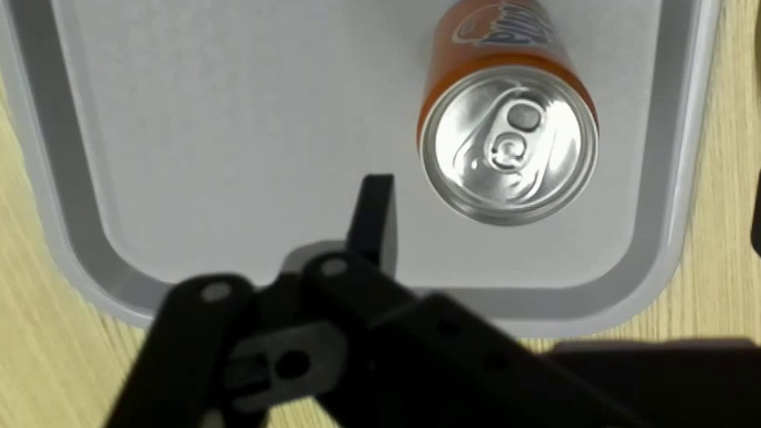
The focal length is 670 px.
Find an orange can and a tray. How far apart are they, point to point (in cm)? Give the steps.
Orange can: pixel (511, 107), depth ≈ 19.7 cm
Tray: pixel (226, 76), depth ≈ 30.4 cm
Gap across the image ≈ 12.1 cm
Depth gap = 30.4 − 19.7 = 10.7 cm
Total distance = √(gap across the image² + depth gap²) = √(12.1² + 10.7²) = 16.2 cm
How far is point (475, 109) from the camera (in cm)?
19.7
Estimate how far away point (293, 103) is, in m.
0.309
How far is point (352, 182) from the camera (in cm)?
32.4
